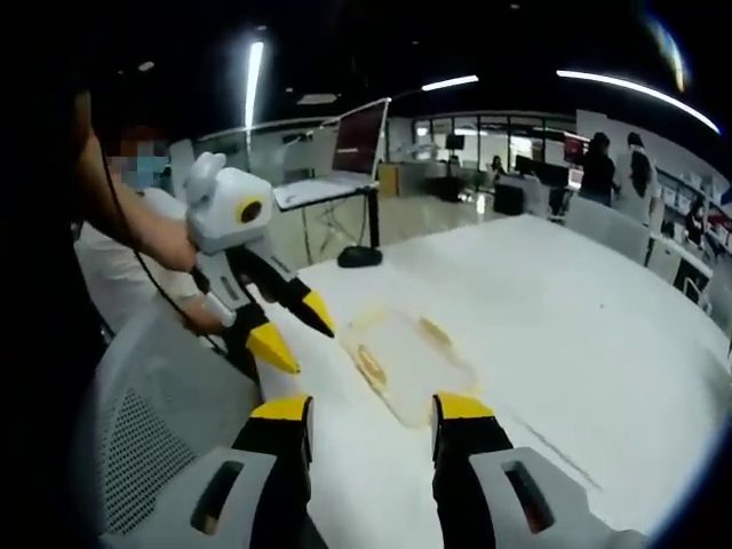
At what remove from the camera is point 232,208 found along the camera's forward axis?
17.2cm

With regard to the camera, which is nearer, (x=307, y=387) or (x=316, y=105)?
(x=307, y=387)

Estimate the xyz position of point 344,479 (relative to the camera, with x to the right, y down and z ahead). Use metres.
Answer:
(-0.022, 0.179, 0.164)

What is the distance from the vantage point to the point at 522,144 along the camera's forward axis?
385.3 centimetres

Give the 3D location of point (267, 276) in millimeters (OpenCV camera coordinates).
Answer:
(-105, -6, 232)

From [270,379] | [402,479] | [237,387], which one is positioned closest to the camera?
[402,479]

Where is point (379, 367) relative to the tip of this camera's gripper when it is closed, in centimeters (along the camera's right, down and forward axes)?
(-0.1, 3.6, 11.8)

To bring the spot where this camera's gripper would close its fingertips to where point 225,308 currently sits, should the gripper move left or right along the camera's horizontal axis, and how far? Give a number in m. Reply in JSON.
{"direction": "left", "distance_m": 0.127}

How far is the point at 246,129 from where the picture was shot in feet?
13.918

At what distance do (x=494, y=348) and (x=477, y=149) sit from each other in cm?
572.5

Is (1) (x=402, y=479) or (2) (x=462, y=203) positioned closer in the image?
(1) (x=402, y=479)

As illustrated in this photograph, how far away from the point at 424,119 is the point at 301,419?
6402 mm

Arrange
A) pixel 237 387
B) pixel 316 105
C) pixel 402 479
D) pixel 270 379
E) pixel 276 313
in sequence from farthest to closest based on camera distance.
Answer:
pixel 316 105, pixel 276 313, pixel 270 379, pixel 237 387, pixel 402 479

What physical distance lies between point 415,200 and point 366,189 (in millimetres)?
4341

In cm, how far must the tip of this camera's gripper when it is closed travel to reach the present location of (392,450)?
12.3

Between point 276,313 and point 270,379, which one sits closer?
point 270,379

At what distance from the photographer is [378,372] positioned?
9.76 inches

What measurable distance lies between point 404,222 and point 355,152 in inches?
112.93

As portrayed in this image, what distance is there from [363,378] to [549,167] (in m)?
4.689

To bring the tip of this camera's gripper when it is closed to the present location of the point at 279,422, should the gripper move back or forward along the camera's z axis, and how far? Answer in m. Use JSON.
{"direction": "back", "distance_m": 0.053}

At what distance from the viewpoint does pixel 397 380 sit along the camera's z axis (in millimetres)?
266

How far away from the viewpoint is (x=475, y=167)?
4679 mm

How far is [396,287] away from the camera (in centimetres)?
44.6

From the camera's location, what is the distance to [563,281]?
0.427 meters

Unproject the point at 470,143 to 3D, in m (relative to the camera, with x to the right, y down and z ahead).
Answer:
(2.316, -3.171, 4.559)

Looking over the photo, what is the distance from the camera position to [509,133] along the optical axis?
3.932 metres

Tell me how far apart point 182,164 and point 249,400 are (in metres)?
5.957
